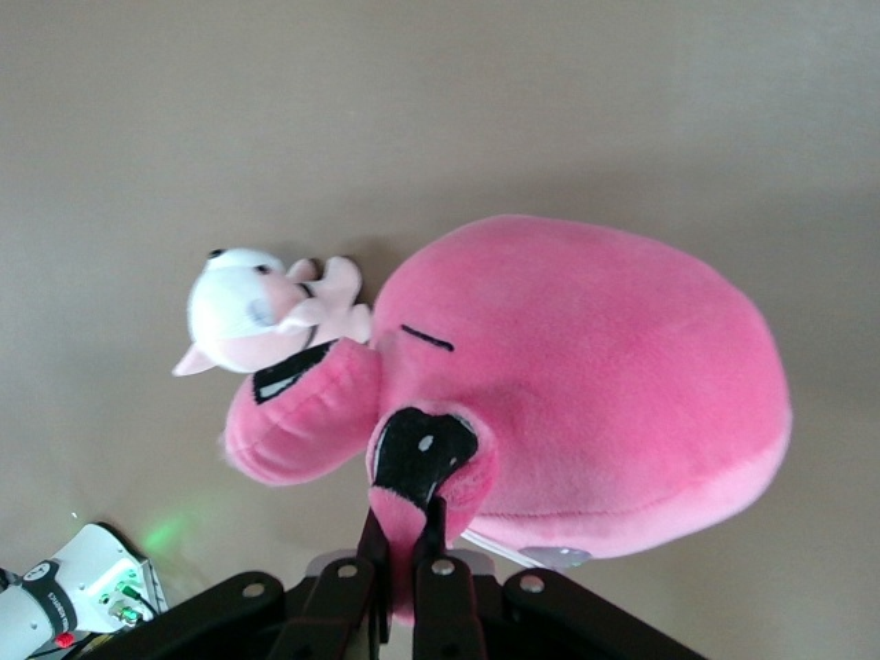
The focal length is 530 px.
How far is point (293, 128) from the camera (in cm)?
54.0
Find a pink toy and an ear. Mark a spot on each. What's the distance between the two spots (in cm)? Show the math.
Pink toy: pixel (560, 377), depth ≈ 19.4 cm
Ear: pixel (194, 363), depth ≈ 49.2 cm
Difference across the image ≈ 27.4 cm
Depth difference = 49.2 - 19.4 = 29.8 cm
Distance = sqrt(difference across the image^2 + depth difference^2) = sqrt(27.4^2 + 29.8^2) = 40.5 cm
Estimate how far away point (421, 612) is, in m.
0.096
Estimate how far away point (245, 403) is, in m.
0.186
